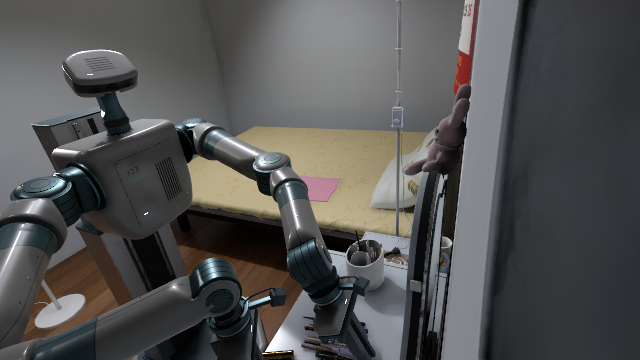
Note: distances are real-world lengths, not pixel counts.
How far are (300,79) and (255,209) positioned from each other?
199.4 centimetres

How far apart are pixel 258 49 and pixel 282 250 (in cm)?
228.6

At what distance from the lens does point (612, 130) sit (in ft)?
1.244

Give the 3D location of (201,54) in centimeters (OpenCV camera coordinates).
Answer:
(-131.7, -139.5, 348.2)

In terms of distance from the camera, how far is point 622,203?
338 millimetres

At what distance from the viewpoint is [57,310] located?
1934 millimetres

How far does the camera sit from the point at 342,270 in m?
0.974

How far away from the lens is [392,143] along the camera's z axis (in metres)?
2.549

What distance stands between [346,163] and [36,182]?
1.789 m

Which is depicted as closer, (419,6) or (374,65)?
(419,6)

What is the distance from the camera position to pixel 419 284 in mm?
337

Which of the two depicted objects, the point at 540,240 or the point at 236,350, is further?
the point at 540,240

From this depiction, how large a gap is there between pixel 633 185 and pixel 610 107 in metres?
0.127

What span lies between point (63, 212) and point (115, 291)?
54.8 cm

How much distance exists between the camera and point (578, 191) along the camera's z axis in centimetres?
46.6

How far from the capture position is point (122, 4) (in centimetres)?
265.7

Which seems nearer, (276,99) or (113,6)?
(113,6)

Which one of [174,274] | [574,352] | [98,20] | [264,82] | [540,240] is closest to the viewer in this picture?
[574,352]

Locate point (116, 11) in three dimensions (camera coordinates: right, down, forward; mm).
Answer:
(-1701, -1408, 2619)

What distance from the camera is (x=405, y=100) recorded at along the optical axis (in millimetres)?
3028

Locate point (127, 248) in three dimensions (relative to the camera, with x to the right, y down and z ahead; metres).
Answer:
(-0.655, 0.233, 1.067)

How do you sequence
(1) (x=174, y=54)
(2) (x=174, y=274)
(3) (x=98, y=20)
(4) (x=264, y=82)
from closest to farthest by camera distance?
(2) (x=174, y=274) → (3) (x=98, y=20) → (1) (x=174, y=54) → (4) (x=264, y=82)

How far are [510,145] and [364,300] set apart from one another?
83.1cm
